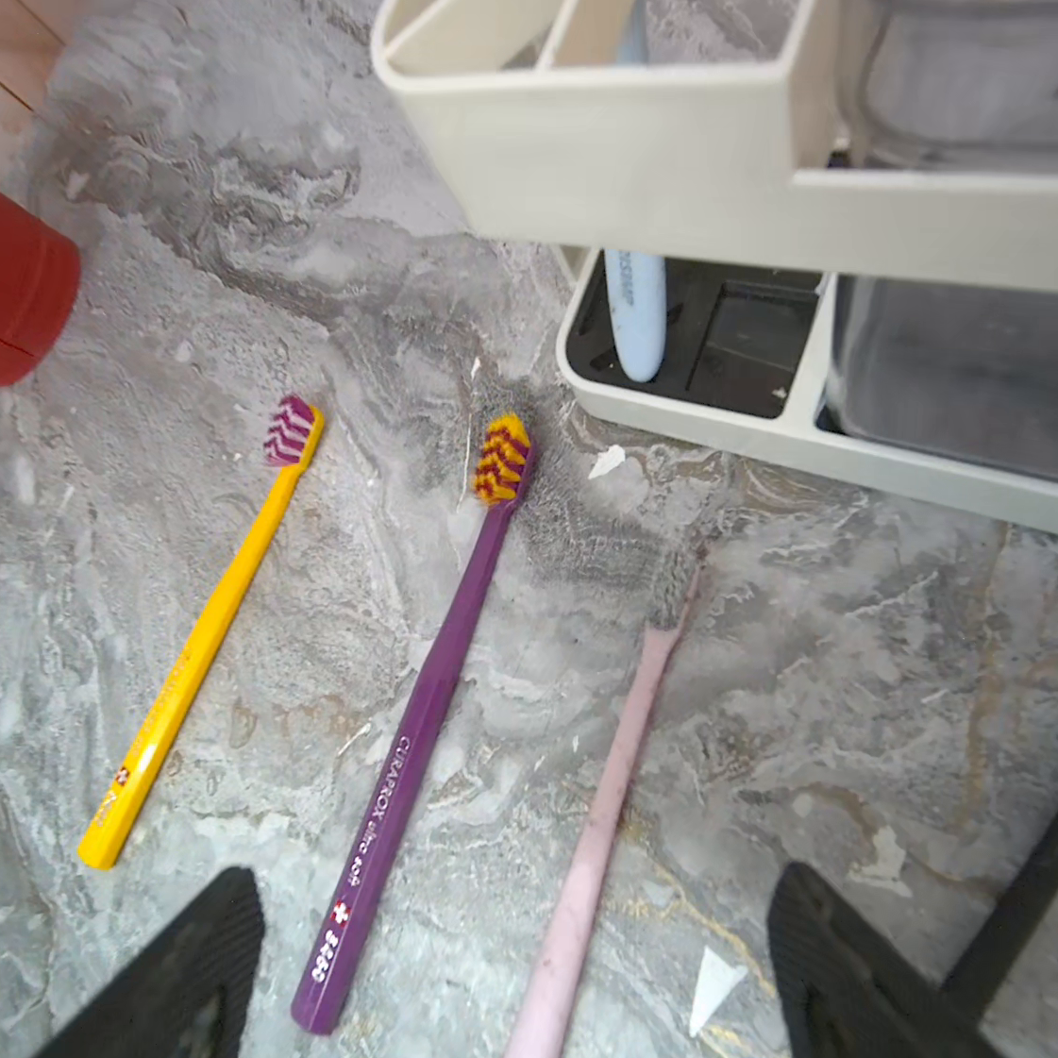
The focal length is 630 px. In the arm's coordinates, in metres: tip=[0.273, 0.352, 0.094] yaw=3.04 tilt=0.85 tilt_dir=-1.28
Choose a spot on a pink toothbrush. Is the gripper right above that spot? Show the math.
Pink toothbrush: pixel (616, 760)
Spot straight below the gripper: (648, 843)
Offset right in the image ≈ -0.006 m
Offset up in the image ≈ 0.019 m
Image right, in the arm's axes = (cos(yaw), sin(yaw)) = (cos(3.04), sin(3.04)) = (-0.995, 0.101)
Image up, in the arm's axes = (-sin(yaw), cos(yaw)) = (-0.101, -0.995)
Move = offset right · image right + offset up · image up = -0.006 · (-0.995, 0.101) + 0.019 · (-0.101, -0.995) = (0.004, -0.020) m
Target = tip + move = (0.273, 0.352) + (0.004, -0.020) = (0.277, 0.332) m
Distance to move = √(0.004² + (-0.020)²) = 0.02040 m
Lined up (within 0.02 m)? 0.02040 ≥ 0.02, so no
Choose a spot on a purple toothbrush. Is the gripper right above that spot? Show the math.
Purple toothbrush: pixel (425, 712)
Spot straight below the gripper: (648, 843)
Offset right in the image ≈ -0.066 m
Offset up in the image ≈ 0.033 m
Image right, in the arm's axes = (cos(yaw), sin(yaw)) = (cos(3.04), sin(3.04)) = (-0.995, 0.101)
Image up, in the arm's axes = (-sin(yaw), cos(yaw)) = (-0.101, -0.995)
Move = offset right · image right + offset up · image up = -0.066 · (-0.995, 0.101) + 0.033 · (-0.101, -0.995) = (0.062, -0.040) m
Target = tip + move = (0.273, 0.352) + (0.062, -0.040) = (0.335, 0.312) m
Distance to move = √(0.062² + (-0.040)²) = 0.074 m
Lined up (within 0.02 m)? 0.074 ≥ 0.02, so no
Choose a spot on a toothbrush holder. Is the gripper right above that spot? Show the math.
Toothbrush holder: pixel (629, 132)
Spot straight below the gripper: (648, 843)
Offset right in the image ≈ 0.028 m (measured parallel to the ground, though from here the point appears left of the landing spot)
Offset up in the image ≈ 0.100 m
Image right, in the arm's axes = (cos(yaw), sin(yaw)) = (cos(3.04), sin(3.04)) = (-0.995, 0.101)
Image up, in the arm's axes = (-sin(yaw), cos(yaw)) = (-0.101, -0.995)
Move = offset right · image right + offset up · image up = 0.028 · (-0.995, 0.101) + 0.100 · (-0.101, -0.995) = (-0.038, -0.097) m
Target = tip + move = (0.273, 0.352) + (-0.038, -0.097) = (0.235, 0.255) m
Distance to move = √((-0.038)² + (-0.097)²) = 0.104 m
Lined up (within 0.02 m)? 0.104 ≥ 0.02, so no
